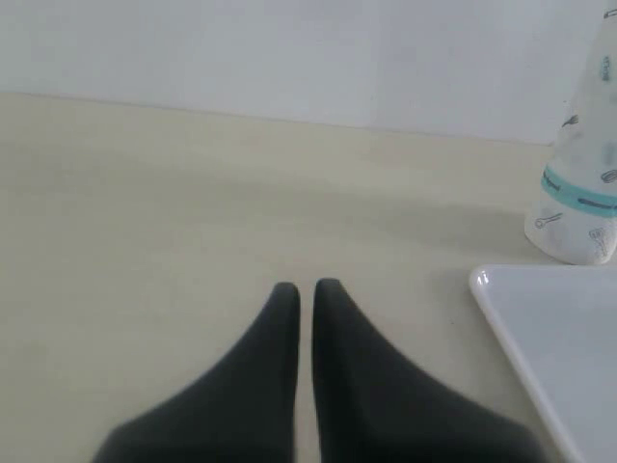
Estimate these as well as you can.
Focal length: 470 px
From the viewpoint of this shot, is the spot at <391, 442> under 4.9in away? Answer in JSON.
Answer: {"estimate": true}
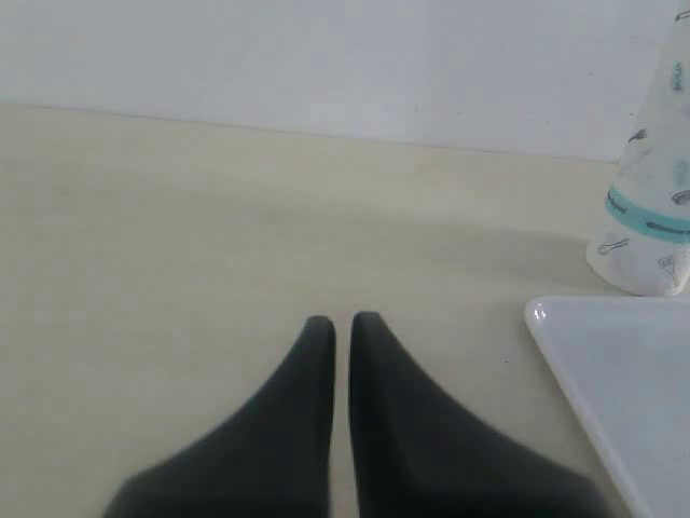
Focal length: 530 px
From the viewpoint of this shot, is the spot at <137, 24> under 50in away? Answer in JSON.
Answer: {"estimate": true}
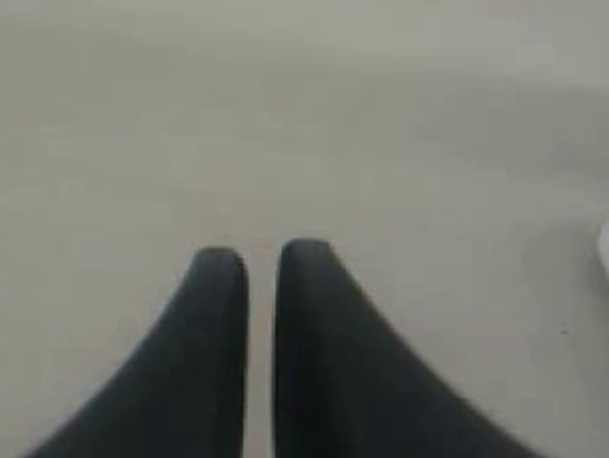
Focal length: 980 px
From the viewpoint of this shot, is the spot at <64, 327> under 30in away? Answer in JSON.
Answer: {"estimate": true}
